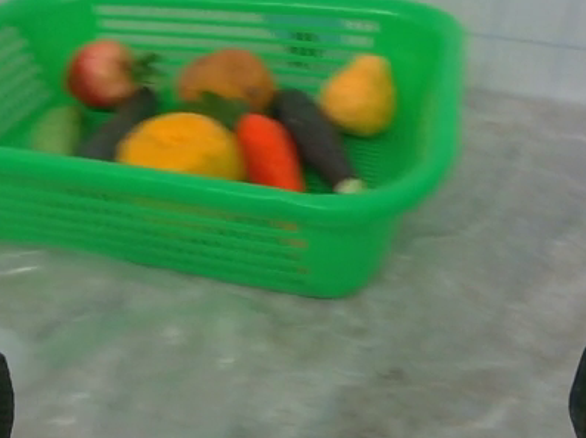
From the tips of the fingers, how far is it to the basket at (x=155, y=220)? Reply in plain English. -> Looks like 0.216 m.
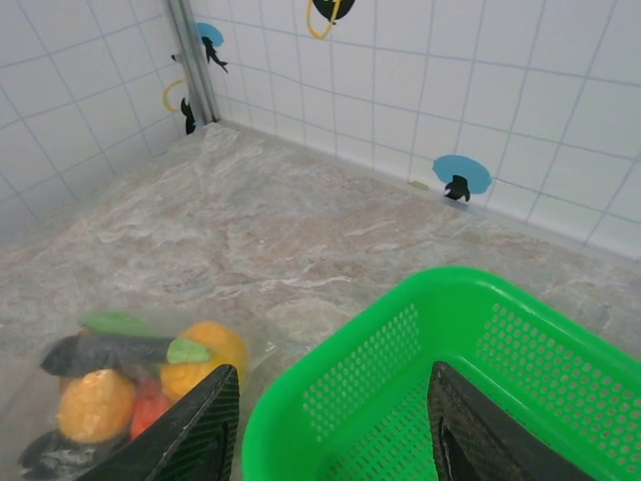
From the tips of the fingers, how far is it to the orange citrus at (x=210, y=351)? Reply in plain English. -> Looks like 0.258 m.
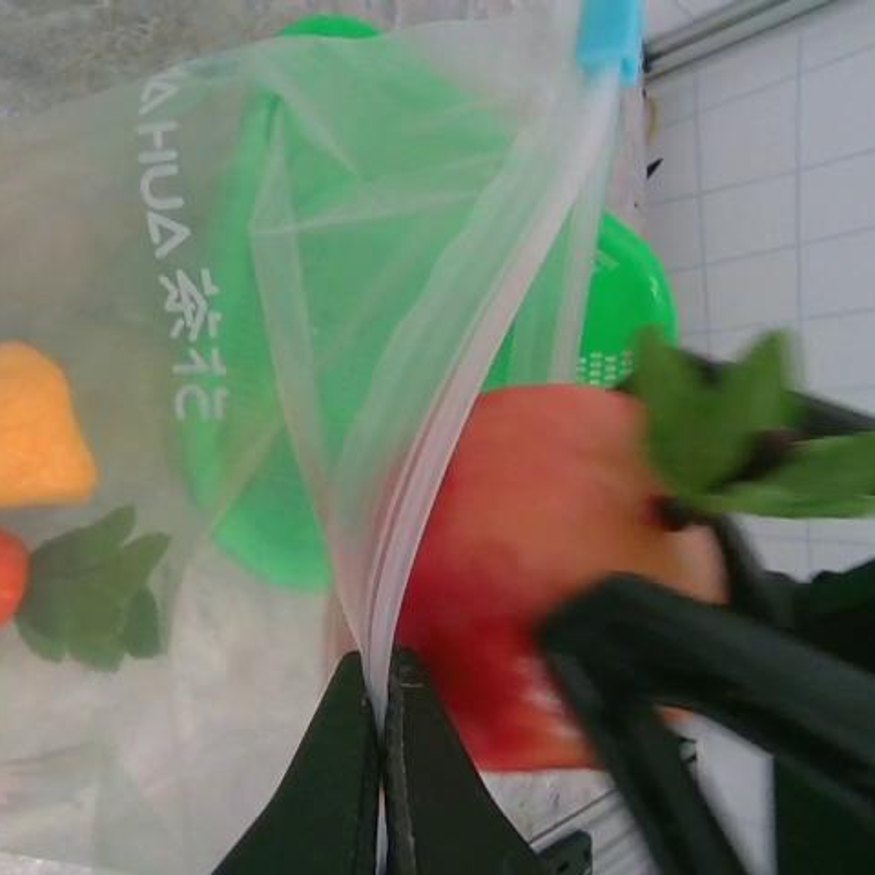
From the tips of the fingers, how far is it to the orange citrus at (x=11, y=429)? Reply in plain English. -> Looks like 0.215 m.
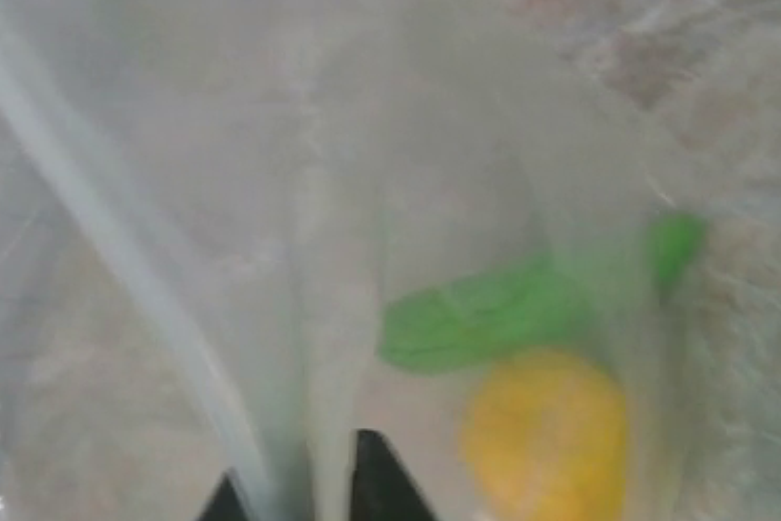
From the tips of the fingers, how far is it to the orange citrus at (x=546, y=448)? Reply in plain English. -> Looks like 0.258 m.
